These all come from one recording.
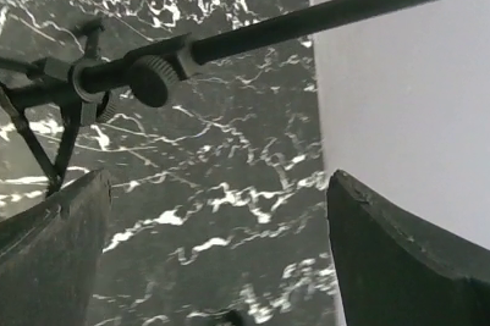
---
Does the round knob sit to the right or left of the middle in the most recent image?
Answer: Left.
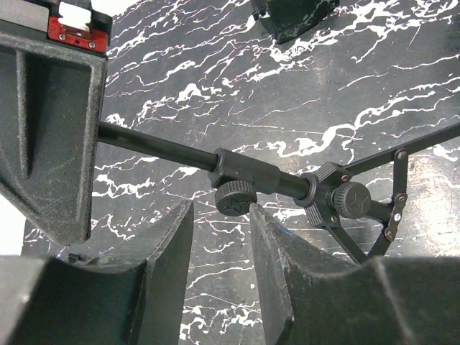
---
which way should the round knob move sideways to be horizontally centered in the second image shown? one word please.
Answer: Left.
